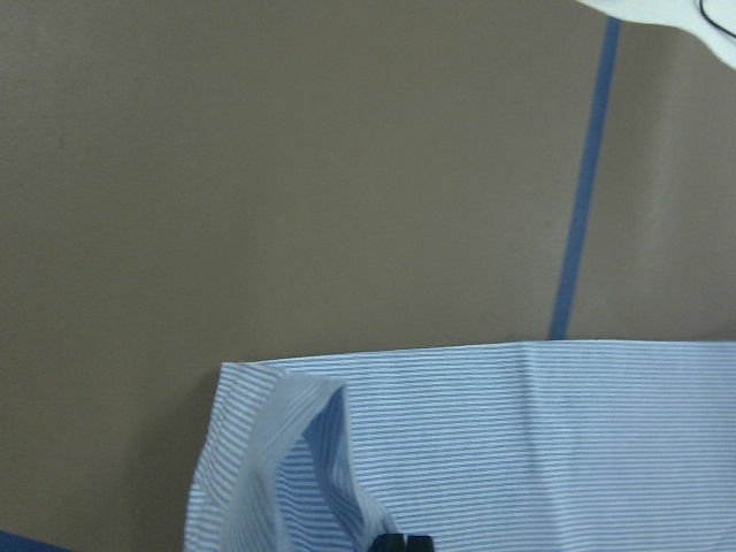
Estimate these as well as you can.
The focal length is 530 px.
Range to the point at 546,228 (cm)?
30.3 centimetres
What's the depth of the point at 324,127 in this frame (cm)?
29.1 centimetres
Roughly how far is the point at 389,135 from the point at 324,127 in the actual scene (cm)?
3.6 centimetres
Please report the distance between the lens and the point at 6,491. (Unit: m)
0.210 metres
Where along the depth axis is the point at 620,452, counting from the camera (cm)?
27.3 centimetres
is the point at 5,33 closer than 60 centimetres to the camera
yep
